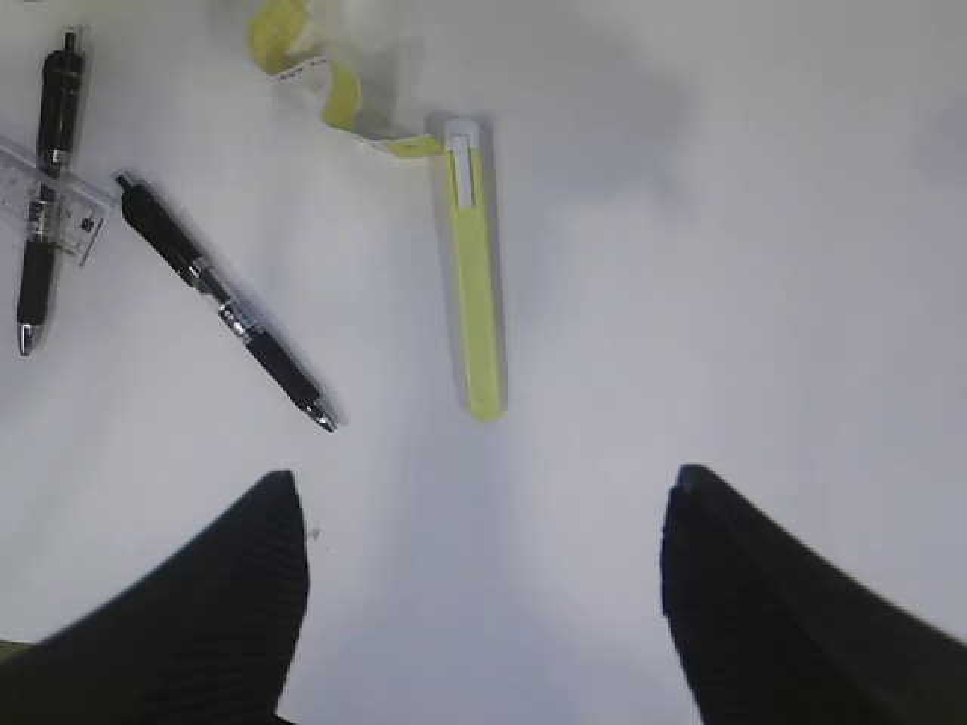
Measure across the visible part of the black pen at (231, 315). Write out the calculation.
Physical size ~ 14.7 cm
Opposite edges: (116, 180), (330, 431)
Size in the image = sqrt((330 - 116)**2 + (431 - 180)**2) = 330 px
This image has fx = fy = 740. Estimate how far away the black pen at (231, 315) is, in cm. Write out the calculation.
Distance = focal length * physical size / size in the image = 740 * 14.7 / 330 = 33.0 cm
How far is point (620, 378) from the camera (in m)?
0.32
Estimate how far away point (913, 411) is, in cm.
30.8
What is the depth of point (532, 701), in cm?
34.3
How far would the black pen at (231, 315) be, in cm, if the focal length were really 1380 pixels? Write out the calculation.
Distance = focal length * physical size / size in the image = 1380 * 14.7 / 330 = 61.5 cm
